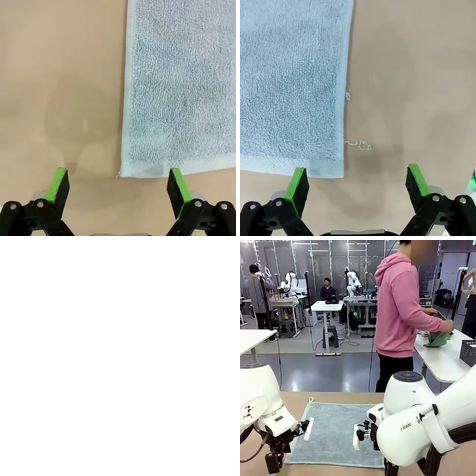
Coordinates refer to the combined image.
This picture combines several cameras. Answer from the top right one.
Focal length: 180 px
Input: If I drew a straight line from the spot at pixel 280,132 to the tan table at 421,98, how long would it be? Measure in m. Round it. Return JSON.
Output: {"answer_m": 0.13}
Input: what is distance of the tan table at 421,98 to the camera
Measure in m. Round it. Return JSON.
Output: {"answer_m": 0.15}
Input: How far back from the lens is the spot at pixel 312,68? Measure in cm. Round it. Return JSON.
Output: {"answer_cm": 13}
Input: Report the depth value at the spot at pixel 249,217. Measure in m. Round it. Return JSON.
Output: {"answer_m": 0.07}
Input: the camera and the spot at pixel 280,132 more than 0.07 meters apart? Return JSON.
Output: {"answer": true}
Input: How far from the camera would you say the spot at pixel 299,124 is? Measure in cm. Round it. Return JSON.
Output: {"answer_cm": 14}
